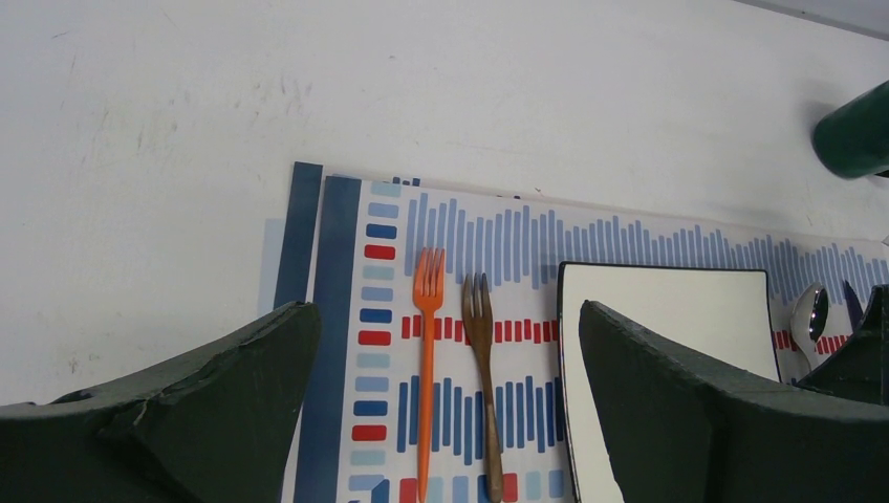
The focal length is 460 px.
Does the orange fork at x=426, y=377 lie closer than 90 mm to the tips of the claw? Yes or no?
No.
does the gripper need to shift right to line up with the striped placemat at x=629, y=246
Yes or no?
Yes.
Teleop check — nudging the hand 99 mm forward, would it still be short of the striped placemat at x=629, y=246? Yes or no?
Yes.
